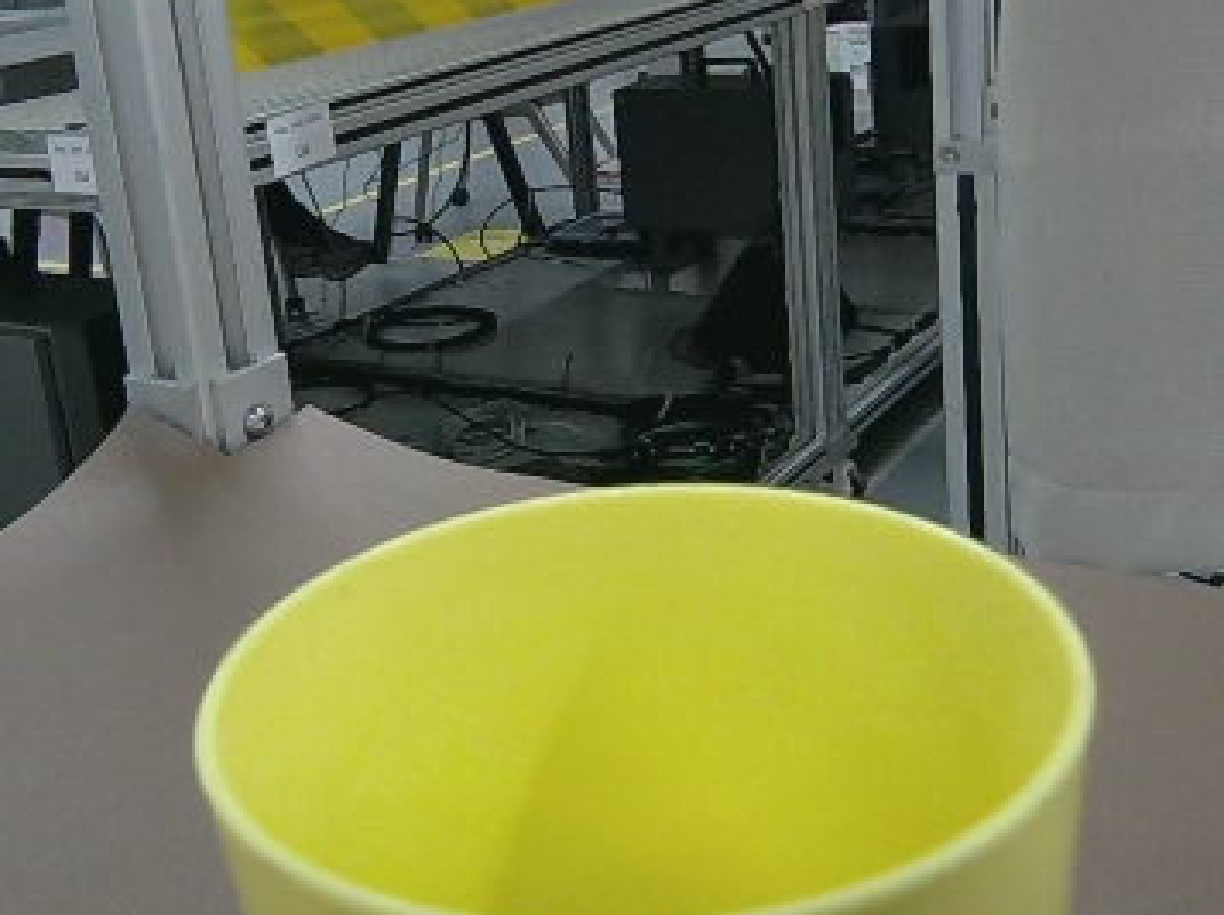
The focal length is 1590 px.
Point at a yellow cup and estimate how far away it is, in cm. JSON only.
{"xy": [522, 855], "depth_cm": 16.7}
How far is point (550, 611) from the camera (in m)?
0.169
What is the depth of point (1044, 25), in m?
0.868
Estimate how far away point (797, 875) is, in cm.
16.7
